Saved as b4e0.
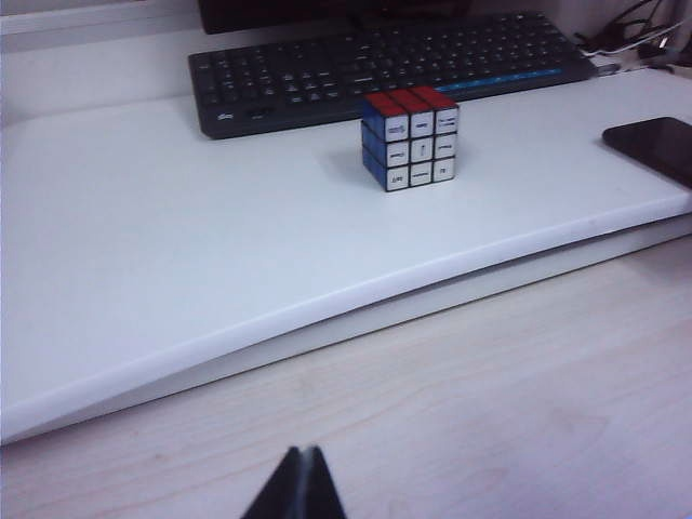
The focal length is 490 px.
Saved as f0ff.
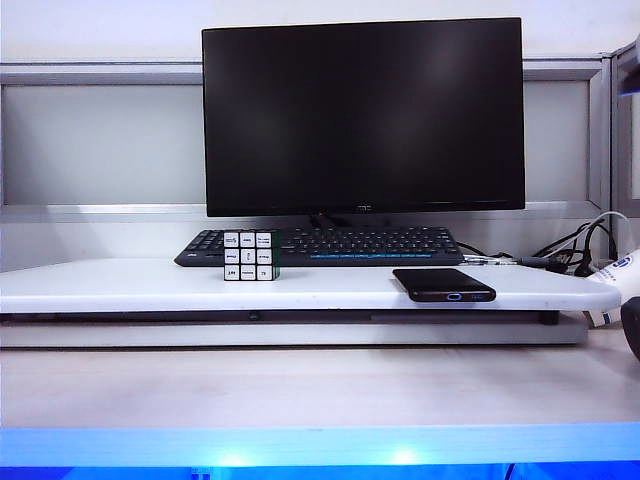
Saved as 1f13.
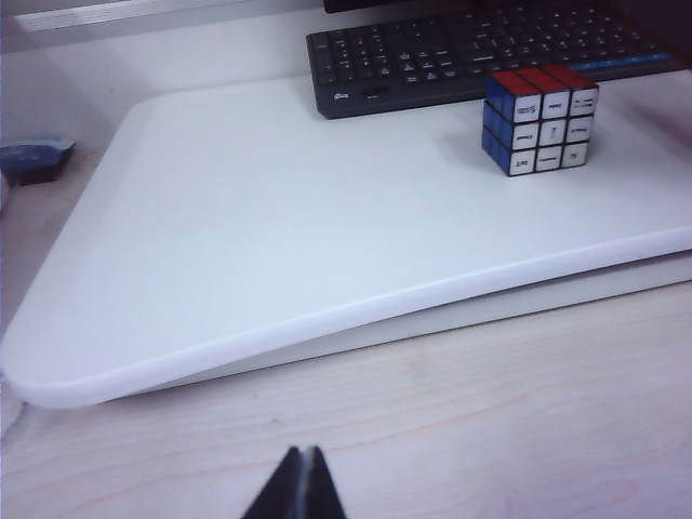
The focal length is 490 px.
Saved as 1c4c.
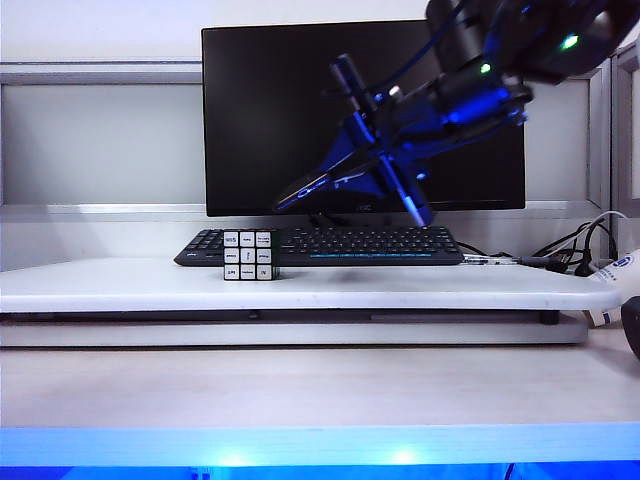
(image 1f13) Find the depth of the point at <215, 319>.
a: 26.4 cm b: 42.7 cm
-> a: 26.4 cm
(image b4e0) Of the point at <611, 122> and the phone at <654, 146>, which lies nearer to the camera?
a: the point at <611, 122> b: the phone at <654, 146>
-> b: the phone at <654, 146>
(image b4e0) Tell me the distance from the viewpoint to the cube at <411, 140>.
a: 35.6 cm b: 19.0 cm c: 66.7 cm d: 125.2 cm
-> a: 35.6 cm
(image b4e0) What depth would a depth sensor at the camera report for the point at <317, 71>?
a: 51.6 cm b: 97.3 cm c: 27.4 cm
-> a: 51.6 cm
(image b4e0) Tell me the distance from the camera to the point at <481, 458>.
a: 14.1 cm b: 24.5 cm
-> b: 24.5 cm
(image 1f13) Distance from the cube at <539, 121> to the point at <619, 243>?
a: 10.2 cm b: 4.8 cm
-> a: 10.2 cm
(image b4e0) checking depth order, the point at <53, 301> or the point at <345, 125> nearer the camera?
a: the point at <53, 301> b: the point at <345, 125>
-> a: the point at <53, 301>
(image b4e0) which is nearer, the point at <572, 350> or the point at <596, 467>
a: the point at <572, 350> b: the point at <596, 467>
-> b: the point at <596, 467>
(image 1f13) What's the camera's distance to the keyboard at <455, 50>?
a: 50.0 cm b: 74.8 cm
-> a: 50.0 cm
